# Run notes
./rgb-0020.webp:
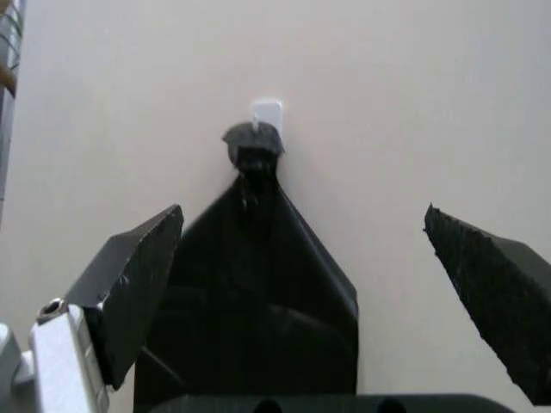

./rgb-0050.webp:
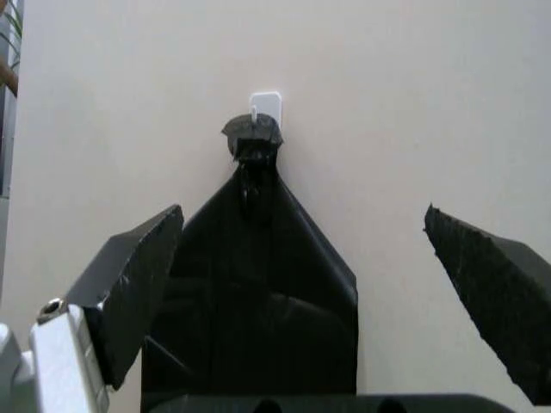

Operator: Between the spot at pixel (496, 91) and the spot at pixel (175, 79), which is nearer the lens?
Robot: the spot at pixel (496, 91)
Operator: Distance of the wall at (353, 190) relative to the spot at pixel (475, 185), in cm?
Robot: 13.2 cm
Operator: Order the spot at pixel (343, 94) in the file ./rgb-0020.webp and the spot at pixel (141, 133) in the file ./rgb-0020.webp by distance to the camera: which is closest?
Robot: the spot at pixel (343, 94) in the file ./rgb-0020.webp
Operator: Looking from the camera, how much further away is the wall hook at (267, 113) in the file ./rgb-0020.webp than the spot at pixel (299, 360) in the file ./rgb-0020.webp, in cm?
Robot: 7.7 cm
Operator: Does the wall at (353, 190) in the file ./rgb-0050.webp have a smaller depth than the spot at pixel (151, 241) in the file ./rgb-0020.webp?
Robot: nope
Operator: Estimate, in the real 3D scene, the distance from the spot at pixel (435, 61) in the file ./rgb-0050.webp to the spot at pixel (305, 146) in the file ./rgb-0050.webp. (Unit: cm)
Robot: 17.2 cm
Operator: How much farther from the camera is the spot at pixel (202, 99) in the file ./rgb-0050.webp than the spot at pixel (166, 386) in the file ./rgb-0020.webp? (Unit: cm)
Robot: 7.1 cm
